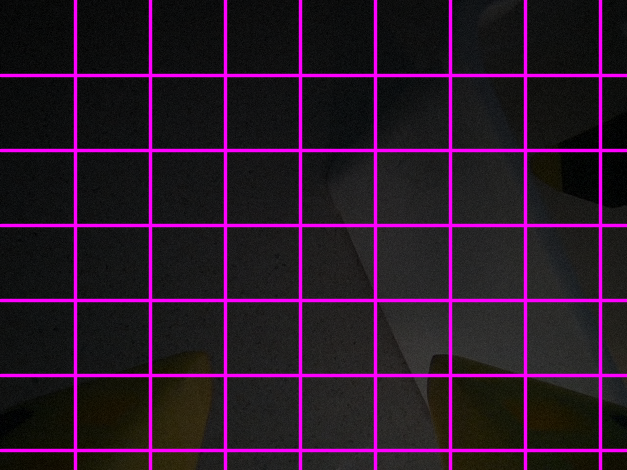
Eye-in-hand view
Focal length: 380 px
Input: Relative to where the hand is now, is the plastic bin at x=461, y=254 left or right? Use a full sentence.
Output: To line up with the plastic bin at x=461, y=254, the gripper must shift right.
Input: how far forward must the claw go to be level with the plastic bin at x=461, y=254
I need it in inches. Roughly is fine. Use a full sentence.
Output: Measured along the approach axis, the fingertips are short of the plastic bin at x=461, y=254 by 5 inches.
